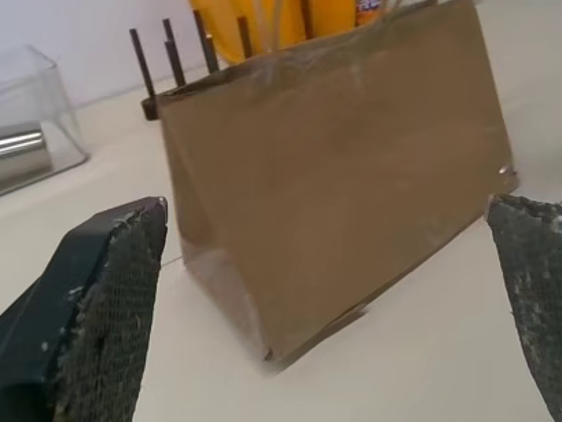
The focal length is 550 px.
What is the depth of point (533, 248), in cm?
8.5
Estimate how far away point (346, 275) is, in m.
0.260
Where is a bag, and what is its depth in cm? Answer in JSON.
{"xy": [330, 161], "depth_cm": 25.6}
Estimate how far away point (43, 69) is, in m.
0.580
